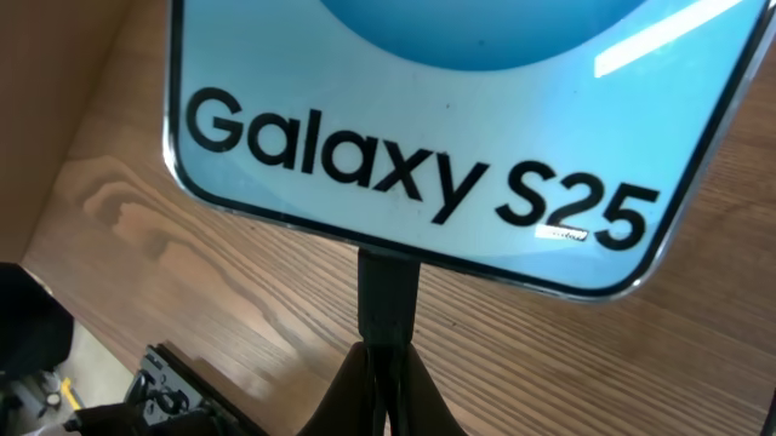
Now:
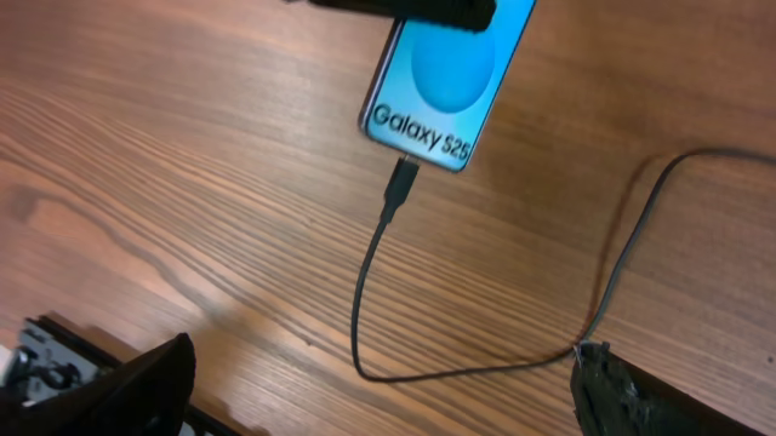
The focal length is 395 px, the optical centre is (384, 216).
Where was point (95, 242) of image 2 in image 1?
[210, 282]
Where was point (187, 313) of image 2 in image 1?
[283, 353]
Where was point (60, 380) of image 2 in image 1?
[171, 405]
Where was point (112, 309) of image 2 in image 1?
[218, 343]
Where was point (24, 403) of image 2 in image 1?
[141, 424]
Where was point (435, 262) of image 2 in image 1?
[530, 323]
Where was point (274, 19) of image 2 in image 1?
hidden
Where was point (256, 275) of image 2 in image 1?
[349, 323]
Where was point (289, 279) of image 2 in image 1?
hidden
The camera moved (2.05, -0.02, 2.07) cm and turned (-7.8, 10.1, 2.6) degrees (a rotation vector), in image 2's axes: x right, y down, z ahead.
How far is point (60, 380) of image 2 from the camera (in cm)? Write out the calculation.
In image 1: (171, 405)
Lens distortion: small
Without the rotation = (171, 405) rotated by (7.8, -10.1, -2.6) degrees = (96, 371)
Shift in x = 96 − 60 = 36 px
Pixels from centre = 96 − 384 = -288 px
Depth = (focal length × move right − pixels from centre × move ahead) ÷ shift = (395 × 2.05 − (-288) × 2.07) ÷ 36 = (809.75 − (-596.16)) ÷ 36 = 1405.91 ÷ 36 = 39.1 cm
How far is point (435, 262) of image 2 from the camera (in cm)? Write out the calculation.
In image 1: (530, 323)
Lens distortion: small
Without the rotation = (530, 323) rotated by (7.8, -10.1, -2.6) degrees = (455, 259)
Shift in x = 455 − 435 = 20 px
Pixels from centre = 455 − 384 = 71 px
Depth = (focal length × move right − pixels from centre × move ahead) ÷ shift = (395 × 2.05 − 71 × 2.07) ÷ 20 = (809.75 − 146.97) ÷ 20 = 662.78 ÷ 20 = 33.1 cm
